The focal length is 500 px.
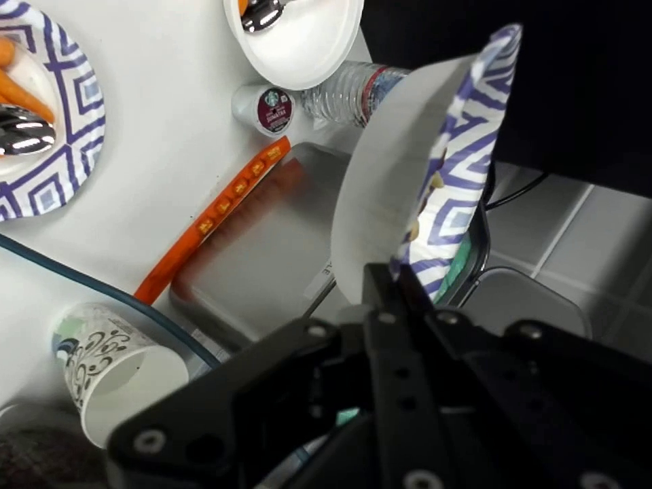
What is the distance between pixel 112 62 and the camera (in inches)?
15.21

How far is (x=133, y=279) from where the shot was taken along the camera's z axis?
0.462 metres

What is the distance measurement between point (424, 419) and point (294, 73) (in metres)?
0.427

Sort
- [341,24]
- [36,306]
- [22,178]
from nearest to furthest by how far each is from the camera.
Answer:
[22,178] → [36,306] → [341,24]

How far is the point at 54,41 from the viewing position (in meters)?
0.323

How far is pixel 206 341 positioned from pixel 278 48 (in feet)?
0.991

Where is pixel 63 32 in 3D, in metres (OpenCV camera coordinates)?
(-0.176, -0.142, 0.324)

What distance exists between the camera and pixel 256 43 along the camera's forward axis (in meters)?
0.458

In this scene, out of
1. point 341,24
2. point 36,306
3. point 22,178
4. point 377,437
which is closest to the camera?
point 377,437

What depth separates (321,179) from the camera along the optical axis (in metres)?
0.504

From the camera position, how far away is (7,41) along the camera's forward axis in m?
0.320

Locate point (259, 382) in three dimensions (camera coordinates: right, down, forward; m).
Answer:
(-0.014, 0.028, 0.100)

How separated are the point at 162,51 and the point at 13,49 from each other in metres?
0.119

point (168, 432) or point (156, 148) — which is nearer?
point (168, 432)

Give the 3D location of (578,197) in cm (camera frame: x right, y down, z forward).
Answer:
(32.4, -6.0, 66.3)

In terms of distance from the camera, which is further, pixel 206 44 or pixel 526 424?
pixel 206 44

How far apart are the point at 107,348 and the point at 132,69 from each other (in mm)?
224

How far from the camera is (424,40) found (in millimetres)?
519

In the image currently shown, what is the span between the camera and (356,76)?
0.474 metres

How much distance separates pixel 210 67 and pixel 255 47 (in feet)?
0.146

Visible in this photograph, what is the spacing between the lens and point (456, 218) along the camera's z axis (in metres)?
0.240

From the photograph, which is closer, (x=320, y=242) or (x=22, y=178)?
(x=22, y=178)

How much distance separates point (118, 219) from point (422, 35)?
13.78 inches
